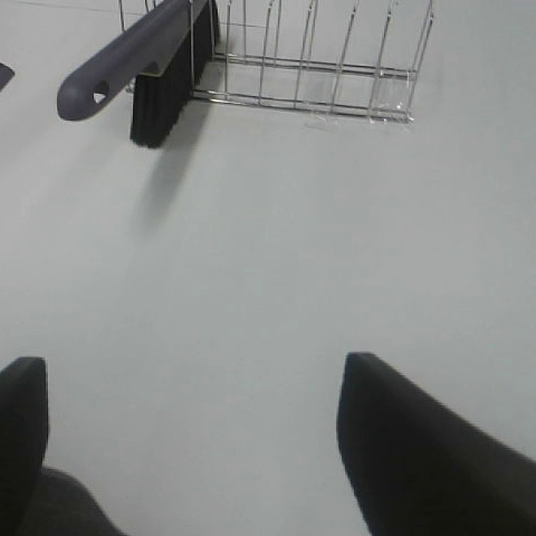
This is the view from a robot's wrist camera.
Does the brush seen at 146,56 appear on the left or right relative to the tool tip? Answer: left
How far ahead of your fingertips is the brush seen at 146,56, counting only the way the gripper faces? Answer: 332 mm
